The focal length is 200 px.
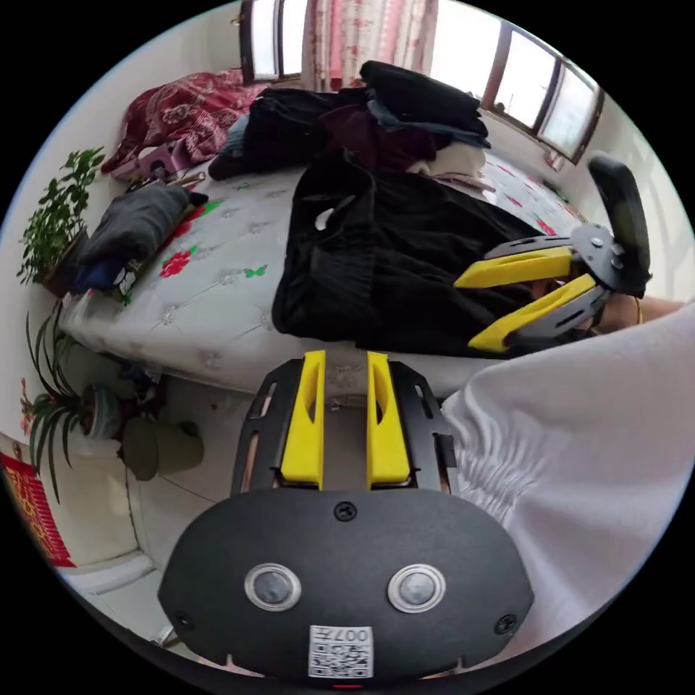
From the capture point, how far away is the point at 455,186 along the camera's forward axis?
47.2cm

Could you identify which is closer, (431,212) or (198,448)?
(431,212)

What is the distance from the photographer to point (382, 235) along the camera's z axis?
0.294 meters

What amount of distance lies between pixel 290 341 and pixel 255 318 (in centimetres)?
6.1

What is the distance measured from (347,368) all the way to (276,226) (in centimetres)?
31.2

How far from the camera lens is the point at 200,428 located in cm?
92.7

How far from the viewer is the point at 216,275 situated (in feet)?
0.935

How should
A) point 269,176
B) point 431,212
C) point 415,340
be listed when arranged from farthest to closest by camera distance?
1. point 269,176
2. point 431,212
3. point 415,340

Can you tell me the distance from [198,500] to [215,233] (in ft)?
4.386

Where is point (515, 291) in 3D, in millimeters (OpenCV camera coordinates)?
(282, -102, 267)

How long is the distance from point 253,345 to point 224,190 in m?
0.549

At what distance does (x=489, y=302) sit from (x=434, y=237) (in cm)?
14.0

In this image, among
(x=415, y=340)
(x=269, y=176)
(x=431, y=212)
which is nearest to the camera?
(x=415, y=340)

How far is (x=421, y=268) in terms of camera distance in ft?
0.895

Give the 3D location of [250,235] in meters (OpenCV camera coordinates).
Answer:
(-0.193, -0.224, 0.328)

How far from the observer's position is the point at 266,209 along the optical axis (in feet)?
1.191

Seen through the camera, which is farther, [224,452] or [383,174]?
[224,452]

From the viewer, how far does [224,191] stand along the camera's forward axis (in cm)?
40.9

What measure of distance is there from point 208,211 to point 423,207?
51.9cm

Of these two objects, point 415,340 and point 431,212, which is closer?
point 415,340

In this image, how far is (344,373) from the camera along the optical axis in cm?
25.2

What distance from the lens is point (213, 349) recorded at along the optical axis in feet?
0.812

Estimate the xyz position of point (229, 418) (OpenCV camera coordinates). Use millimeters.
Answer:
(-661, 367, 963)
